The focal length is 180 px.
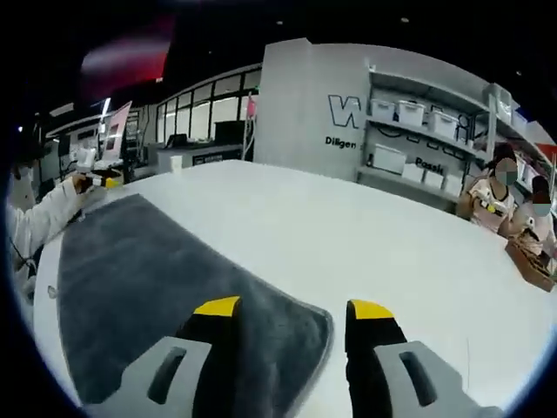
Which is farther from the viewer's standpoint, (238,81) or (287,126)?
(238,81)

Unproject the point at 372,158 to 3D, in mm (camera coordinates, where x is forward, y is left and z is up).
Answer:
(1925, -993, 700)

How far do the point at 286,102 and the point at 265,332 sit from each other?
2972 mm

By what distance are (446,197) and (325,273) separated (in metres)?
2.059

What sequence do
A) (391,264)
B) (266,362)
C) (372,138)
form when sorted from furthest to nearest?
(372,138)
(391,264)
(266,362)

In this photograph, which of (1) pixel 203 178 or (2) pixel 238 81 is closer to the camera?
(1) pixel 203 178

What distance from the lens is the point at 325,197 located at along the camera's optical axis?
607 millimetres

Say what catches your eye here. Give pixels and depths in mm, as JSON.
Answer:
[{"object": "grey towel", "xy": [165, 279], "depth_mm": 212}]

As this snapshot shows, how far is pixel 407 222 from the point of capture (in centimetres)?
48.2

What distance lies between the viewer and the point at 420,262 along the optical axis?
30.2 cm

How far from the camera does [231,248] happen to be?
305mm

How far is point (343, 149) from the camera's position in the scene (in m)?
2.363

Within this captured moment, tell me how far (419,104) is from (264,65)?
2.461 m

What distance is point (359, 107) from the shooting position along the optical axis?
2037 millimetres

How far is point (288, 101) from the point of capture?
2431 mm

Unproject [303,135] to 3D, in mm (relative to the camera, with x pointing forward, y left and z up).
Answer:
(2560, -226, 1229)

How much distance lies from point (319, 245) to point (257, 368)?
25.0 centimetres

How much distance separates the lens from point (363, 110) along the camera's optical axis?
79.62 inches
